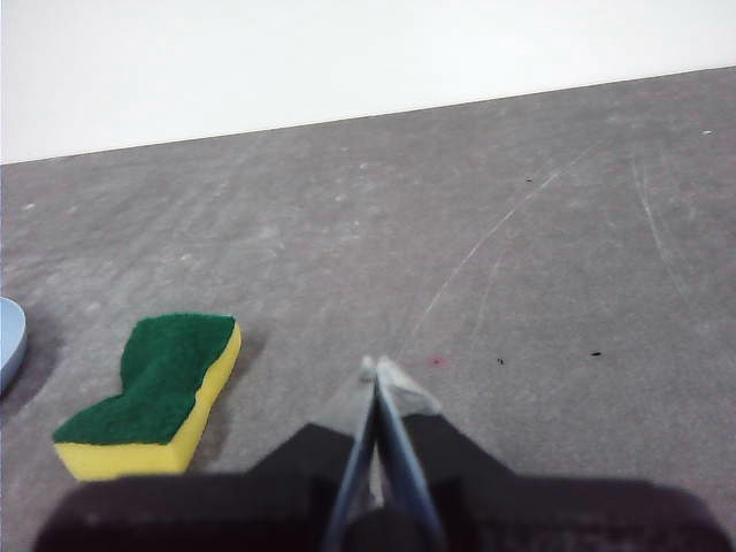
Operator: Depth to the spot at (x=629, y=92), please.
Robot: around 665 millimeters
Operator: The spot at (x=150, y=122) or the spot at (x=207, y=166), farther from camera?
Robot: the spot at (x=150, y=122)
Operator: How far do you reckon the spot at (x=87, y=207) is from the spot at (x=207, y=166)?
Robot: around 149 millimeters
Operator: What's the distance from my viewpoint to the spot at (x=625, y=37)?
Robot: around 677 millimeters
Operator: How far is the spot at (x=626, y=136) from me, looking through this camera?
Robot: around 545 millimeters
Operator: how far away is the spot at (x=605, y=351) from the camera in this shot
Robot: around 295 millimeters
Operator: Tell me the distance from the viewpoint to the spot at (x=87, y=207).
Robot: around 612 millimeters
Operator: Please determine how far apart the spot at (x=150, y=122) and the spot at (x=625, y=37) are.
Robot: around 677 millimeters
